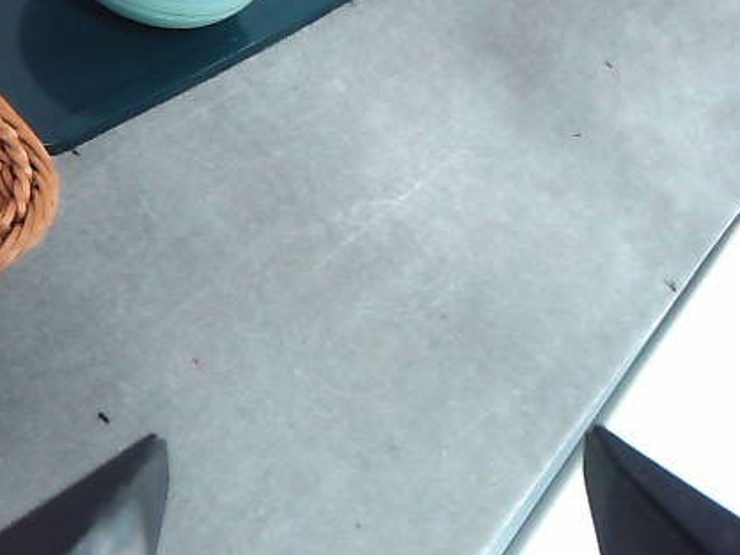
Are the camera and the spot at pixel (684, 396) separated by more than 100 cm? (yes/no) no
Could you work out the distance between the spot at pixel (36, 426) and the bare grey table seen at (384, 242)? Estimated: 18.0 cm.
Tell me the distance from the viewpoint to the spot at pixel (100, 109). The camera is 37.3 cm from the spot at pixel (100, 109).
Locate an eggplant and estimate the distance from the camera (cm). No eggplant in view, so I can't say.
